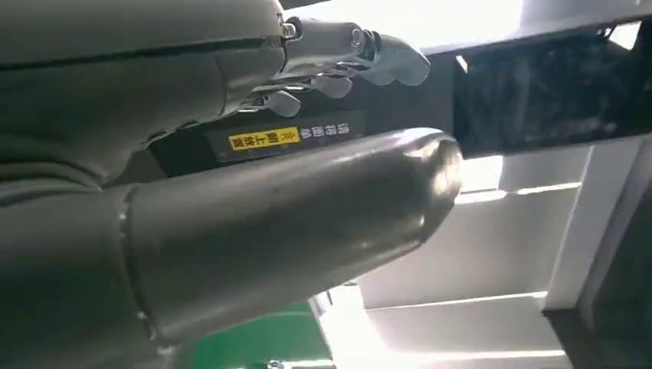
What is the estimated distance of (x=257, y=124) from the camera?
360mm

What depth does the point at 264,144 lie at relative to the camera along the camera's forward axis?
0.37 meters

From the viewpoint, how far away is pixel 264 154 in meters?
0.38

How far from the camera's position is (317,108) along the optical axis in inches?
13.58
